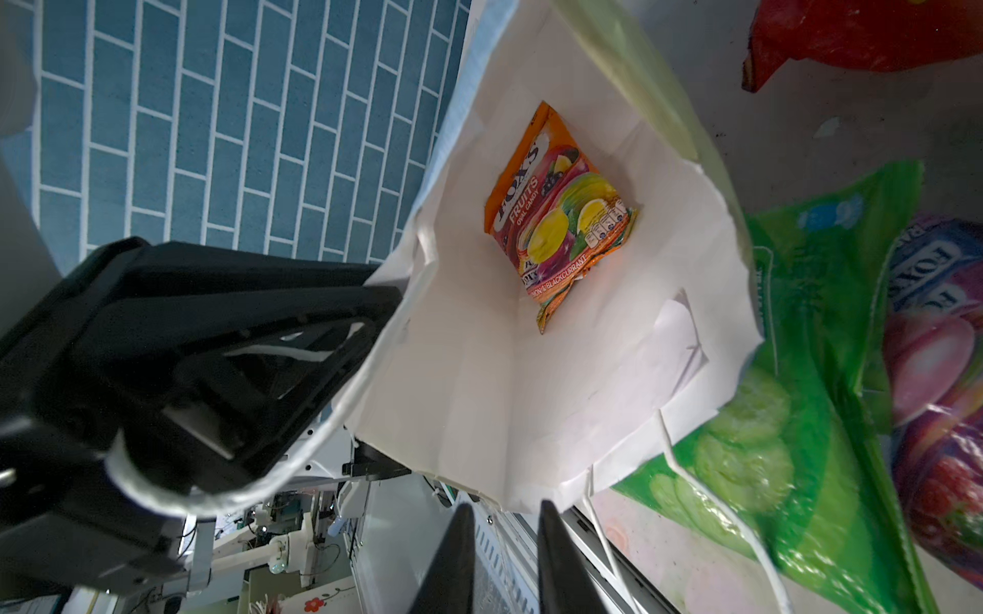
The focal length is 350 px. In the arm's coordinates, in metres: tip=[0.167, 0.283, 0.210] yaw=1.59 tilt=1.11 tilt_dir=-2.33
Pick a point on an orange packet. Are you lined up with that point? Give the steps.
Orange packet: pixel (558, 223)
Spot straight below the gripper: (710, 469)
Offset right in the picture ≈ -0.083 m
Offset up in the picture ≈ 0.150 m
Picture right, in the arm's axes = (cos(yaw), sin(yaw)) = (cos(1.59), sin(1.59)) = (-0.019, 1.000)
Picture up, in the arm's axes = (-sin(yaw), cos(yaw)) = (-1.000, -0.019)
Move = offset right * picture right + offset up * picture up = -0.083 * (-0.019, 1.000) + 0.150 * (-1.000, -0.019) = (-0.148, -0.086) m
Goal = tip + move = (0.167, 0.283) + (-0.148, -0.086) = (0.019, 0.197) m
Distance to move = sqrt((-0.148)^2 + (-0.086)^2) = 0.171 m
Lined up (within 0.02 m)? 0.171 >= 0.02, so no
